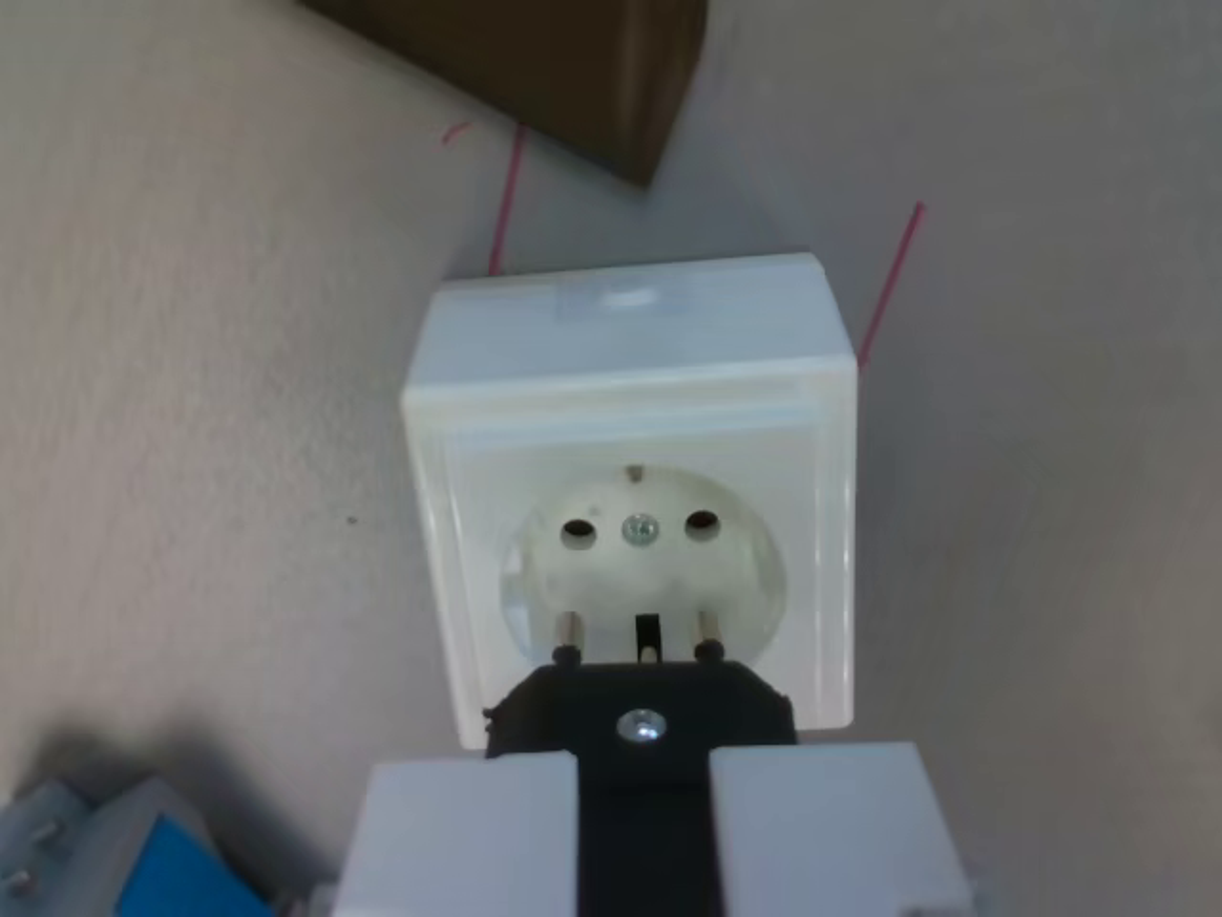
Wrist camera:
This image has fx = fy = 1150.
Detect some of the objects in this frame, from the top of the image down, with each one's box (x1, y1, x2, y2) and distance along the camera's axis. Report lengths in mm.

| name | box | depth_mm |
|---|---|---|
| brown block | [304, 0, 706, 185] | 169 |
| white power socket | [403, 254, 857, 749] | 152 |

